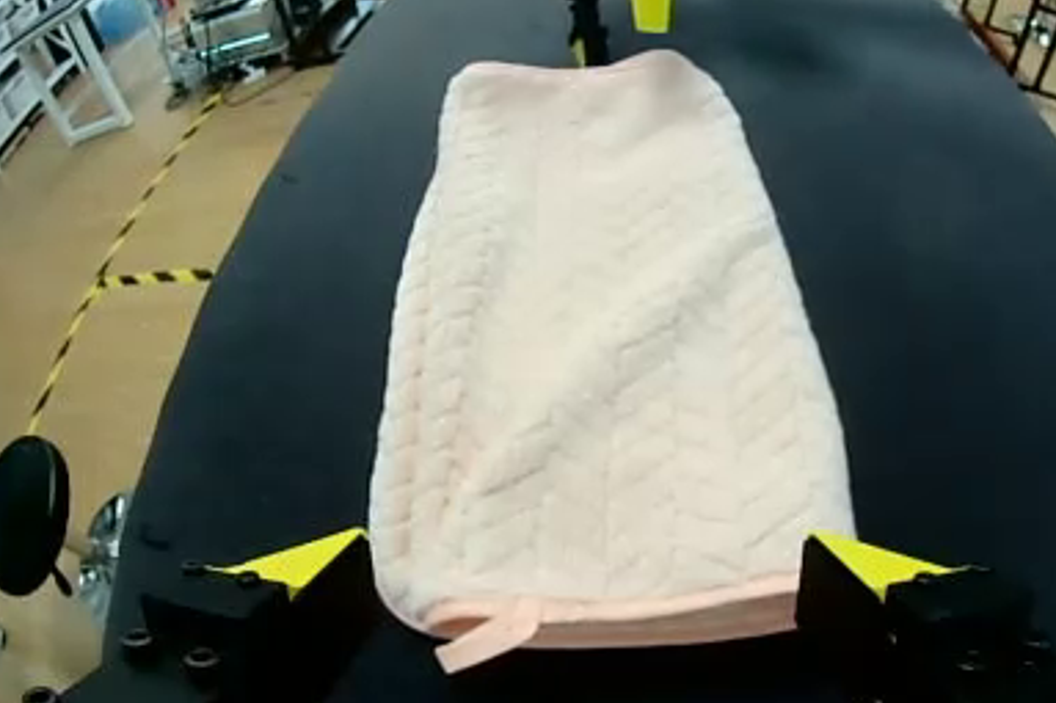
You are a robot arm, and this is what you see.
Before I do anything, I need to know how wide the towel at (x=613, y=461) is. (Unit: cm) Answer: 19.8 cm
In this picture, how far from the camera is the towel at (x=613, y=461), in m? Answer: 0.226 m
